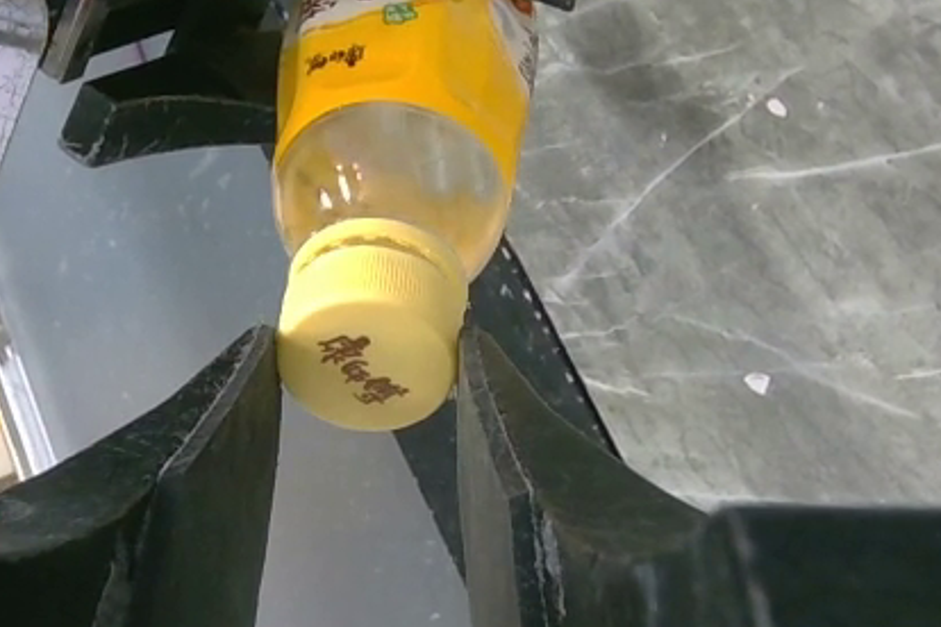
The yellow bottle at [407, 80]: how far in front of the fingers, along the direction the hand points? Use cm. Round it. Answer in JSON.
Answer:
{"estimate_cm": 6}
